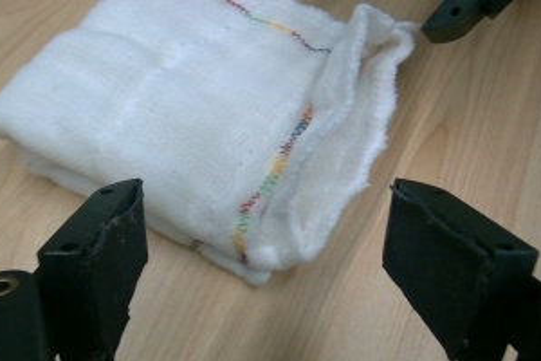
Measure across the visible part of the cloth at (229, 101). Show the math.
Physical span ≈ 13.1 cm
Edges: (80, 25), (366, 172)
Apparent span = √((366 − 80)² + (172 − 25)²) = 322 px
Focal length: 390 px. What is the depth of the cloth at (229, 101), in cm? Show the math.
Distance from the camera = focal length × physical span ÷ apparent span = 390 × 13.1 ÷ 322 = 15.9 cm
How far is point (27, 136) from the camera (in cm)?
14.2
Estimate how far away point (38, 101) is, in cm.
14.4
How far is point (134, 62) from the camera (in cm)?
15.3
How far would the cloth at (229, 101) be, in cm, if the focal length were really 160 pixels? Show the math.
Distance from the camera = focal length × physical span ÷ apparent span = 160 × 13.1 ÷ 322 = 6.5 cm
